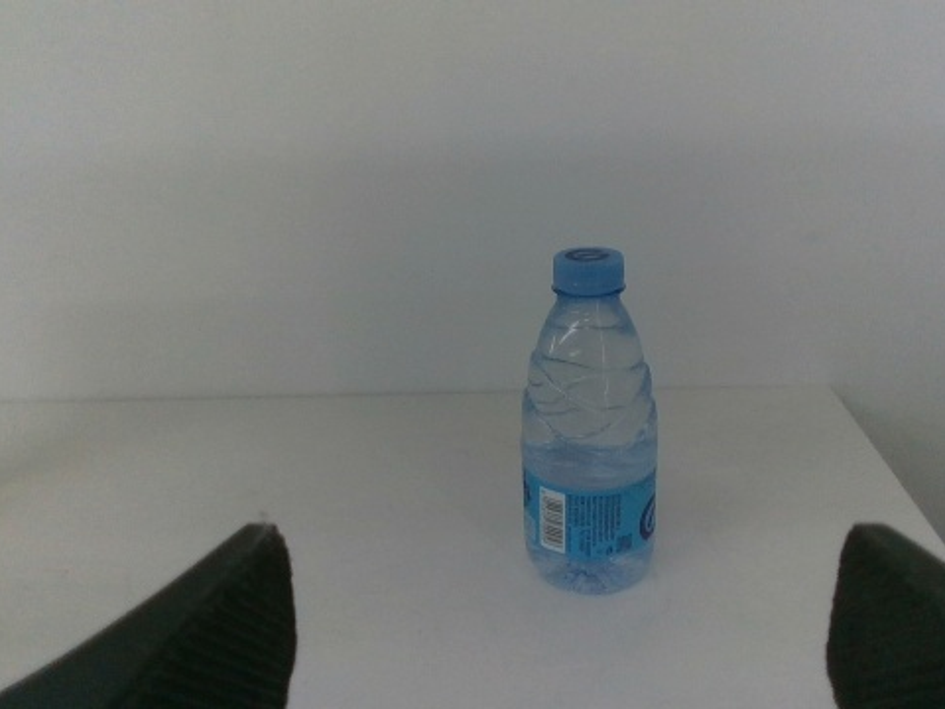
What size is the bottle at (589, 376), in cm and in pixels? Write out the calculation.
True size ≈ 16.2 cm
Endpoints: (589, 249), (589, 593)
Size in pixels = 593 - 249 = 344 px
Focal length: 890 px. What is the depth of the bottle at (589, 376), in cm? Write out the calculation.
Distance = focal length · true size / size in pixels = 890 · 16.2 / 344 = 41.9 cm
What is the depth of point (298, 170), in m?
0.58
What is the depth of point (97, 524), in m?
0.50
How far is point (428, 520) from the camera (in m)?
0.49
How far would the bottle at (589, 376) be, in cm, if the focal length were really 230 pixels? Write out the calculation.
Distance = focal length · true size / size in pixels = 230 · 16.2 / 344 = 10.8 cm
